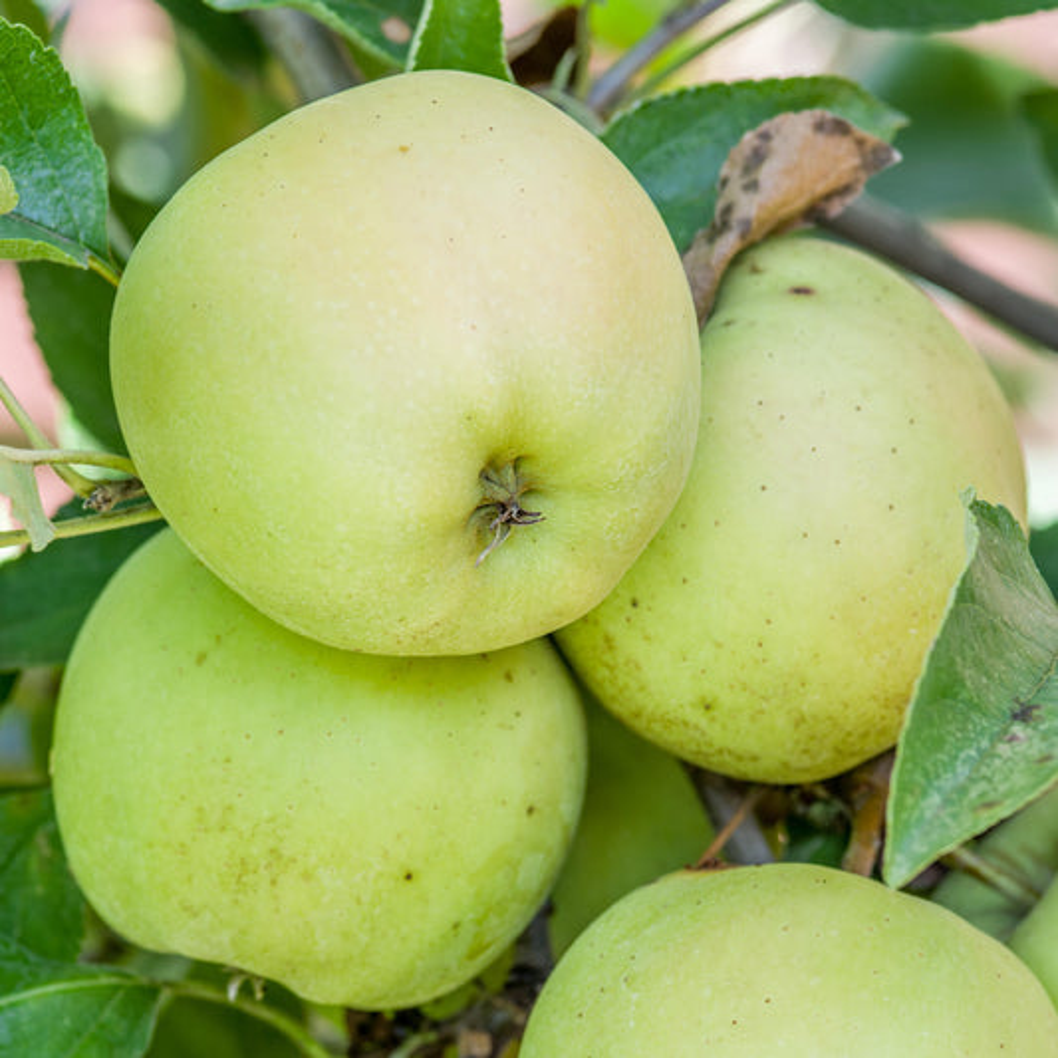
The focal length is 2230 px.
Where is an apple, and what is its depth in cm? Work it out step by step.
Position in the image: (413, 368)
Endpoints: (124, 276), (691, 455)
Span in the image = sqrt((691 - 124)^2 + (455 - 276)^2) = 595 px
True span: about 7.4 cm
Depth = focal length * true span / span in the image = 2230 * 7.4 / 595 = 27.7 cm
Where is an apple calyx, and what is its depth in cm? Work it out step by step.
Position in the image: (505, 503)
Endpoints: (479, 564), (509, 463)
Span in the image = sqrt((509 - 479)^2 + (564 - 463)^2) = 105 px
True span: about 1.4 cm
Depth = focal length * true span / span in the image = 2230 * 1.4 / 105 = 29.7 cm
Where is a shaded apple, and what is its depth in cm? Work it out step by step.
Position in the image: (804, 523)
Endpoints: (713, 769), (896, 272)
Span in the image = sqrt((896 - 713)^2 + (769 - 272)^2) = 530 px
True span: about 7.4 cm
Depth = focal length * true span / span in the image = 2230 * 7.4 / 530 = 31.1 cm
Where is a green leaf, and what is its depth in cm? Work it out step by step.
Position in the image: (713, 130)
Endpoints: (630, 165), (868, 94)
Span in the image = sqrt((868 - 630)^2 + (165 - 94)^2) = 248 px
True span: about 3.8 cm
Depth = focal length * true span / span in the image = 2230 * 3.8 / 248 = 34.2 cm
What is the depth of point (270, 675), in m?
0.308
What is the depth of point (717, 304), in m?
0.336
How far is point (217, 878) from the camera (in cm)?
30.9
